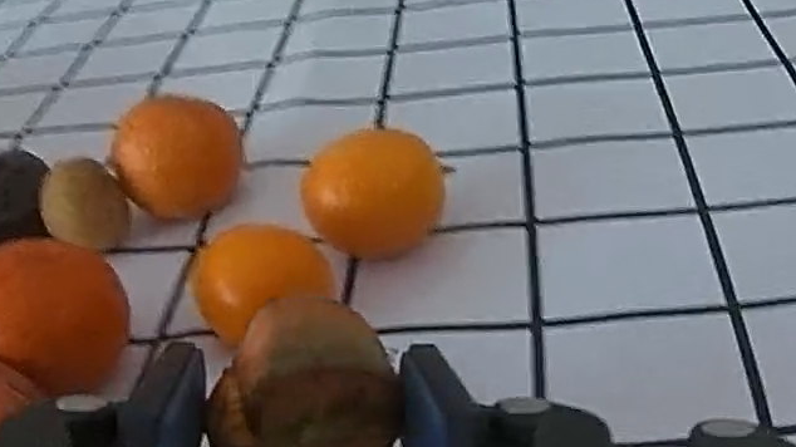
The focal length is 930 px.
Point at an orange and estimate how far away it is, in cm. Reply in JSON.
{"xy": [371, 190], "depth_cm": 23.2}
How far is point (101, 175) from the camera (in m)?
0.267
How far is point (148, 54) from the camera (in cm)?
40.3
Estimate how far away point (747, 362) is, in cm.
18.5
